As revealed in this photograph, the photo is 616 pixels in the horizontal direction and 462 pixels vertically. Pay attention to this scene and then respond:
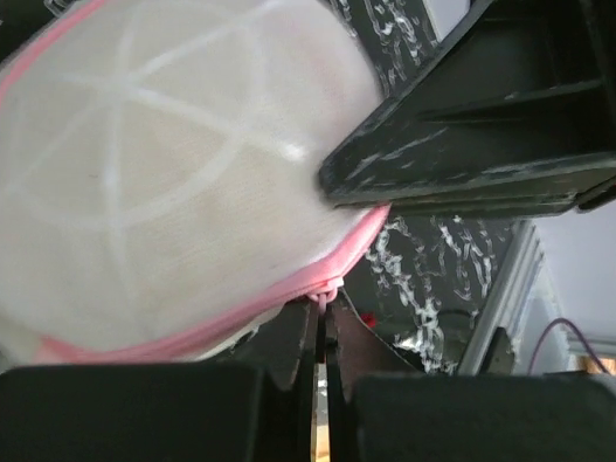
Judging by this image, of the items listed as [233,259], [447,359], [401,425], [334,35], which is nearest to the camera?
[401,425]

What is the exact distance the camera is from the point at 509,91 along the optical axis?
0.132 m

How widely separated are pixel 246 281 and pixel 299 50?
7.4cm

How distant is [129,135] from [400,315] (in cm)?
37.4

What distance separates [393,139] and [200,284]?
0.222 ft

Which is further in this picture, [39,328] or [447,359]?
[447,359]

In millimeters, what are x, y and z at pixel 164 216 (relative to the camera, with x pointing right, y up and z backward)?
(-40, 4, -128)

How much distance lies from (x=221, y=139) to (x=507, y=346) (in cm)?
61.3

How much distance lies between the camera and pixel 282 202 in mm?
128

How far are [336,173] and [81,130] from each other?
78 millimetres

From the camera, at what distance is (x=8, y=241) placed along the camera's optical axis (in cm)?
14.0

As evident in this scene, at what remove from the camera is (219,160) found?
0.427 feet

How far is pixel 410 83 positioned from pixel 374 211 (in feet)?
0.128

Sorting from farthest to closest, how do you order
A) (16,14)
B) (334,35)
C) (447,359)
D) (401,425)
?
(447,359) → (16,14) → (334,35) → (401,425)

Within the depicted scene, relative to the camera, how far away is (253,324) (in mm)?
128

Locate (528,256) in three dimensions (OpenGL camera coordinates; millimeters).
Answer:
(361, -42, -726)

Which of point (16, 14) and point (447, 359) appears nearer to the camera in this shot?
point (16, 14)

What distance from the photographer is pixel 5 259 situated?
0.141 m

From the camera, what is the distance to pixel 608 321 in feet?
2.605

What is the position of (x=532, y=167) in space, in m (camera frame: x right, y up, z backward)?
(0.060, 0.017, -0.118)

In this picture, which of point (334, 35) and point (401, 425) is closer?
point (401, 425)

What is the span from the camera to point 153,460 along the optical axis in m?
0.030

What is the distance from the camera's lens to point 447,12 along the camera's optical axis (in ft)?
1.818
